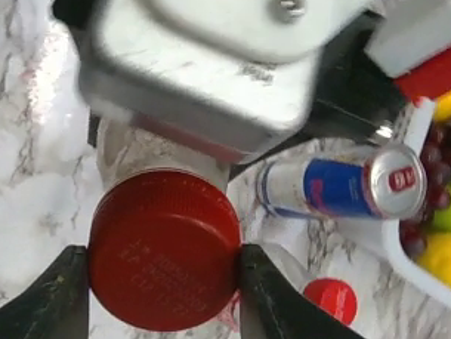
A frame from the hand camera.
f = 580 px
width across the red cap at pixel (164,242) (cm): 3.7
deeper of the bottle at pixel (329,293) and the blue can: blue can
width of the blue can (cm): 4.5
